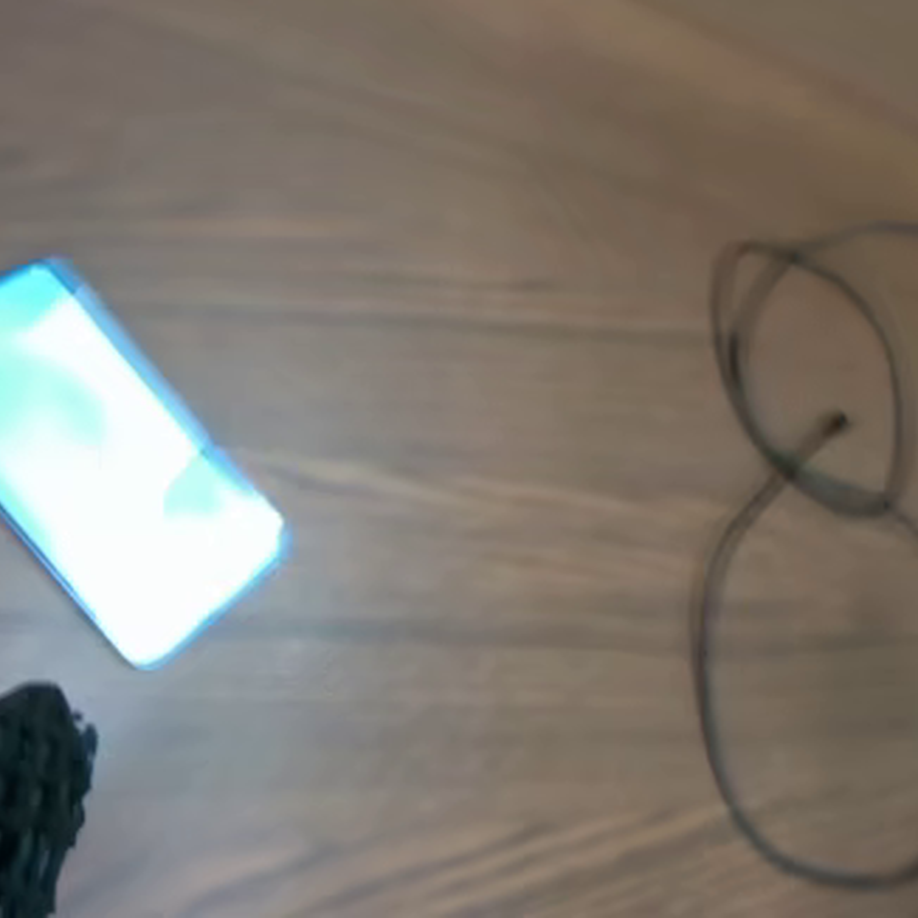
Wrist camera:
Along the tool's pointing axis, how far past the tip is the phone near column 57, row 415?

253 millimeters more.

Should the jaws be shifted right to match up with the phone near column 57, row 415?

nope

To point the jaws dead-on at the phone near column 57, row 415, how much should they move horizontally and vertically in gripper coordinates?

It's 186 millimeters left and 88 millimeters down.

